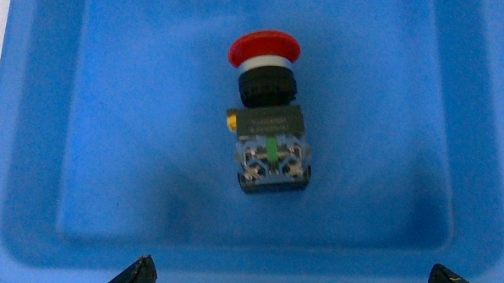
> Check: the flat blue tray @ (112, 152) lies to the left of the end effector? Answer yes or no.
yes
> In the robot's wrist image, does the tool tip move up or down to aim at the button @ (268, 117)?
up
